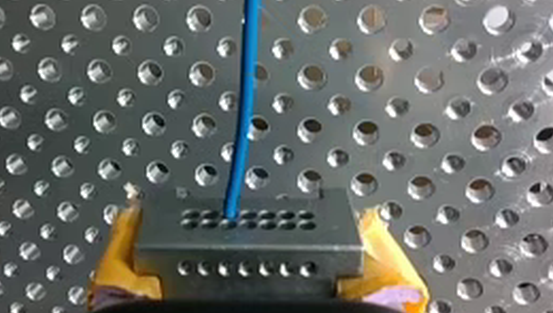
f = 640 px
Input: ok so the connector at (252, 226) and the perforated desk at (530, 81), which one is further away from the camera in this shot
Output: the perforated desk
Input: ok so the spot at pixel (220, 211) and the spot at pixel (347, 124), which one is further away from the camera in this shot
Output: the spot at pixel (347, 124)
